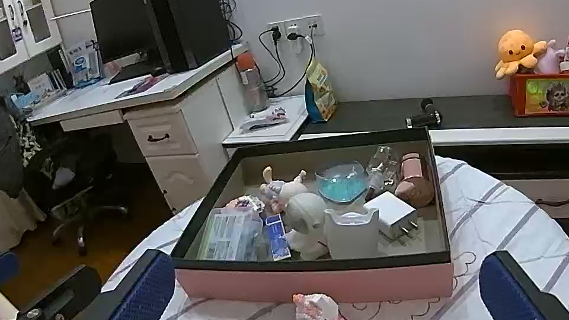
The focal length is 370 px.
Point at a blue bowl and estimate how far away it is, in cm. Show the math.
Position in the image: (342, 184)
Edges: (318, 185), (369, 182)
Span in pixels = √((369 - 318)² + (185 - 182)²) = 51 px
Real span ≈ 6.6 cm
Depth = focal length · real span / span in pixels = 370 · 6.6 / 51 = 47.9 cm
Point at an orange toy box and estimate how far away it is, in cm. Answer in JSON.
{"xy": [554, 95], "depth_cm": 107.4}
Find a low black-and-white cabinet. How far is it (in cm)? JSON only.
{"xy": [521, 130], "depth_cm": 107.7}
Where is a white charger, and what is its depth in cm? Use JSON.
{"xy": [394, 213], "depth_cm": 39.0}
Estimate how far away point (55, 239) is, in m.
1.730
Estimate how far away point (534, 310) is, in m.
0.074
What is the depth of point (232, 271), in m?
0.332
